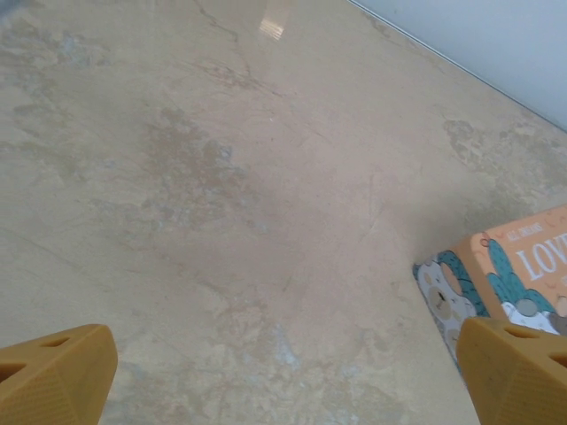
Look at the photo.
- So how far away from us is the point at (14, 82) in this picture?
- 27.4 cm
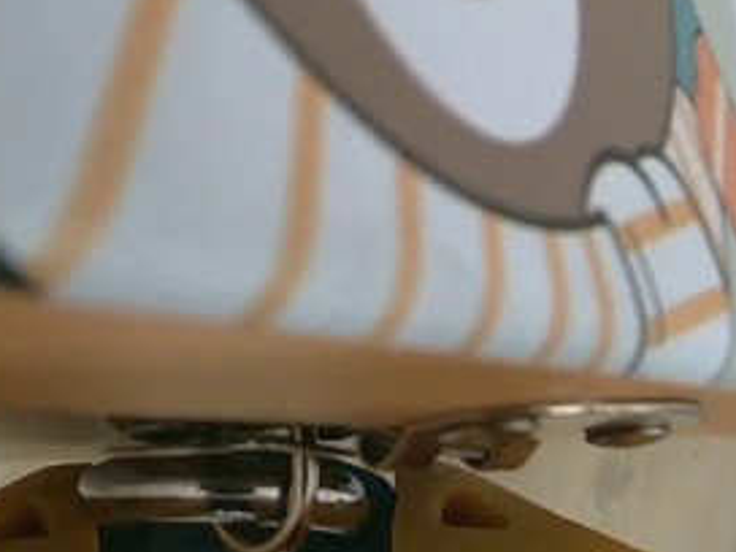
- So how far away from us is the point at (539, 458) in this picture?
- 27.6 cm
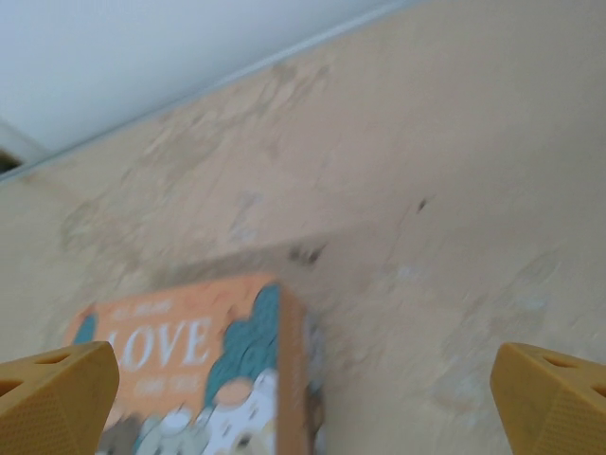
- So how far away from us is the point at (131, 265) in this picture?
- 38.6 cm
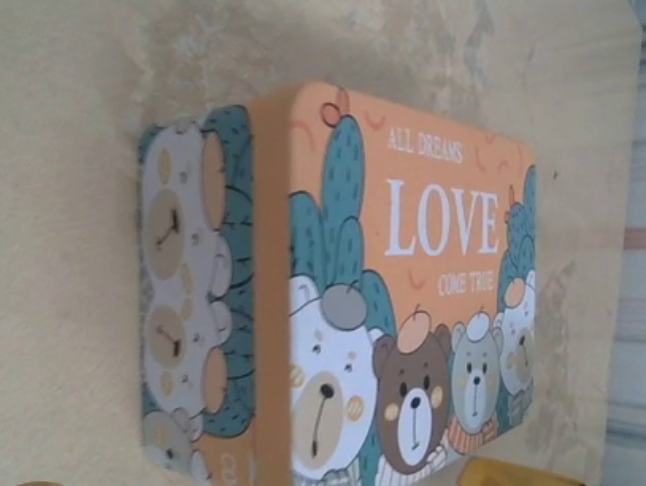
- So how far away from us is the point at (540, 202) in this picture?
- 50.7 cm
